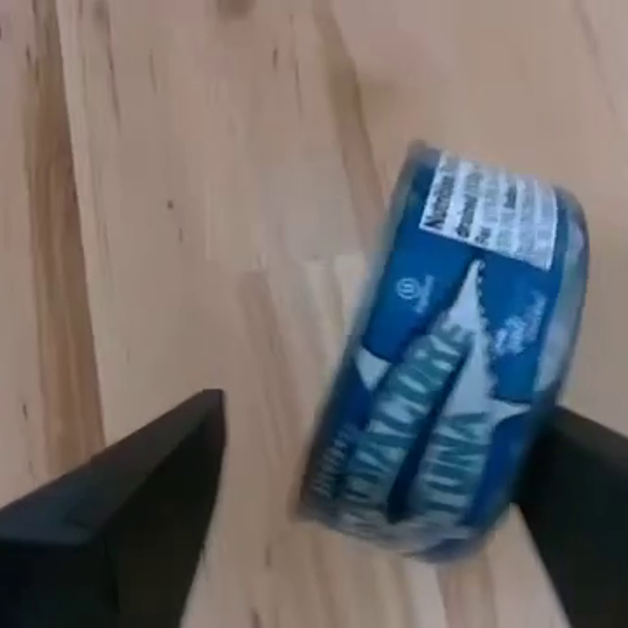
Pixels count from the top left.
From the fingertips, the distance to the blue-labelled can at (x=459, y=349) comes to 3.5 centimeters.
